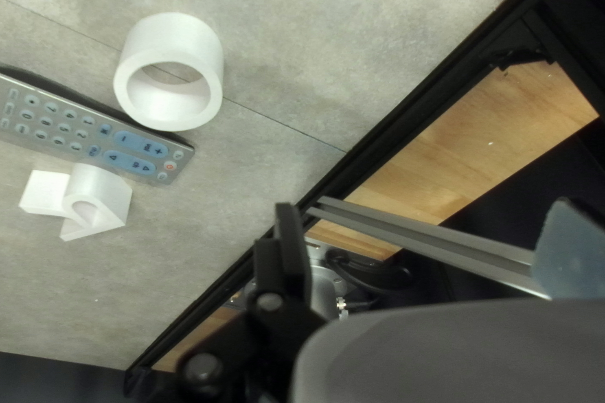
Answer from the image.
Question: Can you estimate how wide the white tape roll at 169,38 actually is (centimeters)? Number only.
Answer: 6.2

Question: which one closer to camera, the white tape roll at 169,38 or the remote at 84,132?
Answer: white tape roll

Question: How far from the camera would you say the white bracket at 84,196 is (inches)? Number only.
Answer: 13.6

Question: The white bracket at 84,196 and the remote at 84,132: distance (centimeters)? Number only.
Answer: 5.5

